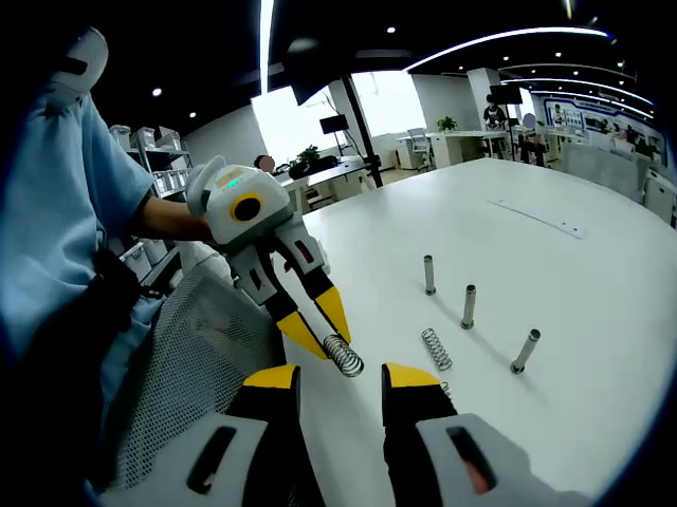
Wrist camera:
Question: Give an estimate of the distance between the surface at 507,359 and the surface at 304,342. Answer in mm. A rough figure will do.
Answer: 208 mm

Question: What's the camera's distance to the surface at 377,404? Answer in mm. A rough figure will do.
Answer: 188 mm

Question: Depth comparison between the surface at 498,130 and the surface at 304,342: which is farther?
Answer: The surface at 498,130

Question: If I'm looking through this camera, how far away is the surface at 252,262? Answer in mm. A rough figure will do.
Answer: 193 mm

